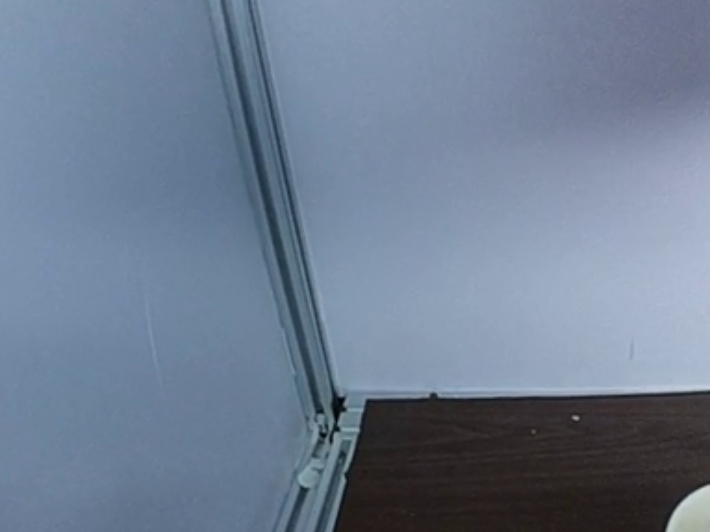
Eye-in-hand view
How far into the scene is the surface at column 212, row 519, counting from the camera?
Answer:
0.415 m
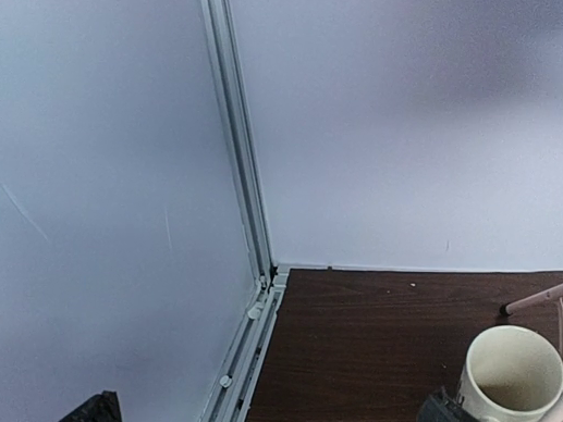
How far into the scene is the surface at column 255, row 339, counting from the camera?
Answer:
0.489 m
